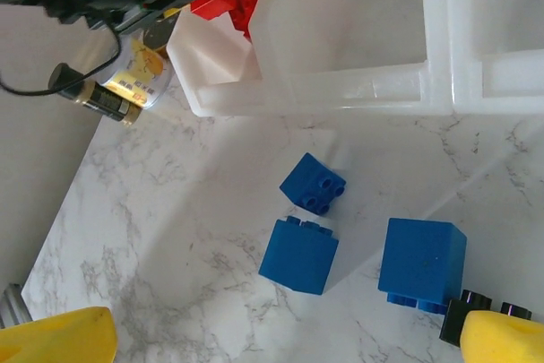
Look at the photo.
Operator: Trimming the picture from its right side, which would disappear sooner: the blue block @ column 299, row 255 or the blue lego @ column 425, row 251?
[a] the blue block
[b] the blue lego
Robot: b
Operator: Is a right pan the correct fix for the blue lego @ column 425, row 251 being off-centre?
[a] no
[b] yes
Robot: b
